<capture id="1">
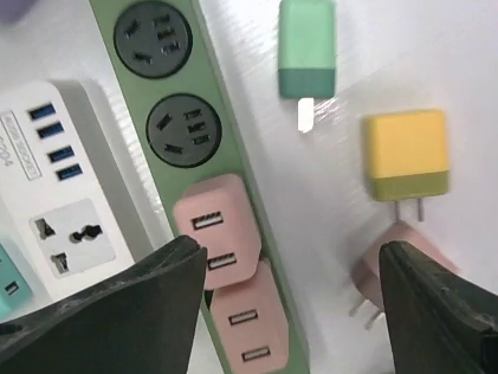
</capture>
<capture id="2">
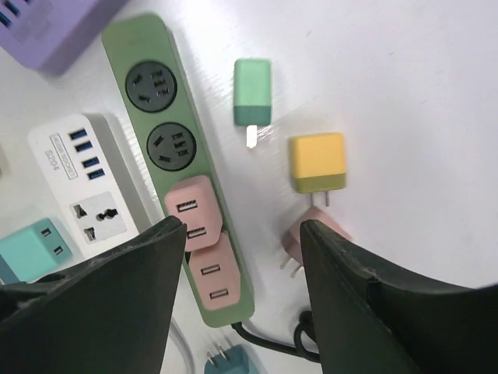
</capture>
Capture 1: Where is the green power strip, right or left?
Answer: left
